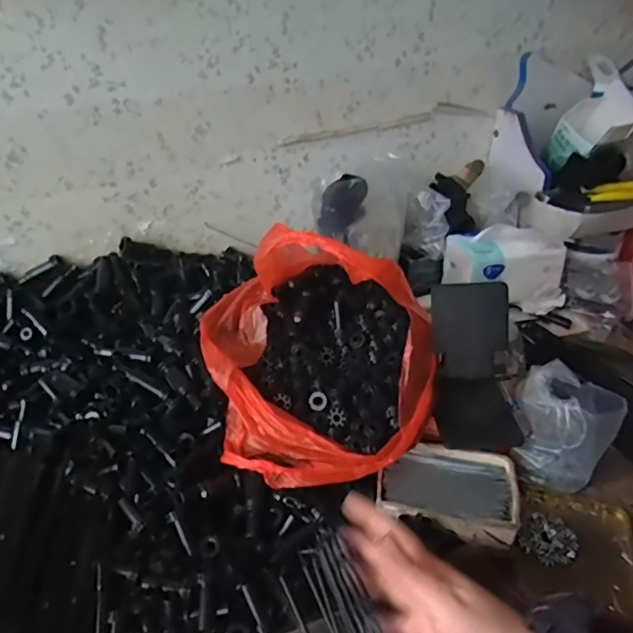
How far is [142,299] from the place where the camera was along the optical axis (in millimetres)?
669

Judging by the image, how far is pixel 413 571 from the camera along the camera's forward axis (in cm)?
31.9

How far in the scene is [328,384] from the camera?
1.759 ft

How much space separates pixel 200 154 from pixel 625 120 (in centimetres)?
66.8

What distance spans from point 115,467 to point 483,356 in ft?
1.214

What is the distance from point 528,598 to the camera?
0.439 m

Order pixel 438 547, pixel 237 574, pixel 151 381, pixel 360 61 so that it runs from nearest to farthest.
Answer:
pixel 237 574, pixel 438 547, pixel 151 381, pixel 360 61

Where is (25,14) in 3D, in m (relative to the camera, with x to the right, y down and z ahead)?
(-0.309, -0.321, 0.556)

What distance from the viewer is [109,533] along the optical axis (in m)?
0.430

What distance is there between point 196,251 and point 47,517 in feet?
1.433

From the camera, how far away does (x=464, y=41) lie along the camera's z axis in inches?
30.80

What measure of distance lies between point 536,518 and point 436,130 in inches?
23.67

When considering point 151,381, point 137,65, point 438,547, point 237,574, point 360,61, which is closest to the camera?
point 237,574

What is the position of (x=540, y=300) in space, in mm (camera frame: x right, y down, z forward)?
(322, -23, 752)

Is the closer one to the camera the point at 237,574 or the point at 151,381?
the point at 237,574

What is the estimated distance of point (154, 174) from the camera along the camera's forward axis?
695mm

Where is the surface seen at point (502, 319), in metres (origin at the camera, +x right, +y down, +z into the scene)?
(0.191, 0.003, 0.538)

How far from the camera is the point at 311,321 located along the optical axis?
57.8cm

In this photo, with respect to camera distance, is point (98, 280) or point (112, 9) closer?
point (112, 9)

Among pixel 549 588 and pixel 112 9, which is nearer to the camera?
pixel 549 588

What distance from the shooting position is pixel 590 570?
455 mm

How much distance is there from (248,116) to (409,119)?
256mm

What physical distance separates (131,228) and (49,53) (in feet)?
0.731
